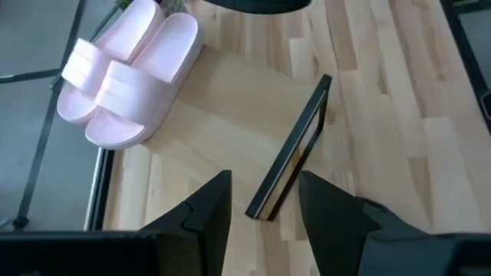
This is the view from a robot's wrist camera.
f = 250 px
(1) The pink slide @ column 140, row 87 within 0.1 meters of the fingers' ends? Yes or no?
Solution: no
